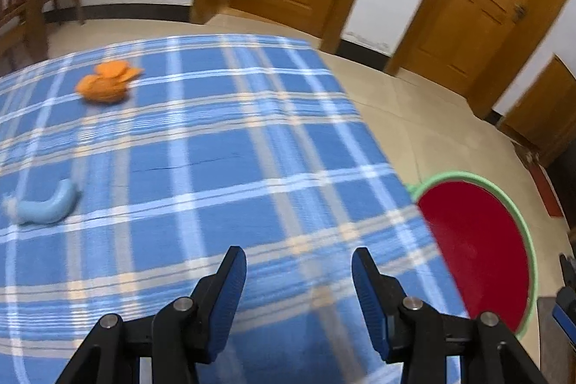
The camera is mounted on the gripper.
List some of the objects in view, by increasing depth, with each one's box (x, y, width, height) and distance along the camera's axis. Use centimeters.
1. orange toy: [75, 61, 67, 42]; 18.2 cm
2. red doormat: [417, 180, 113, 152]; 36.0 cm

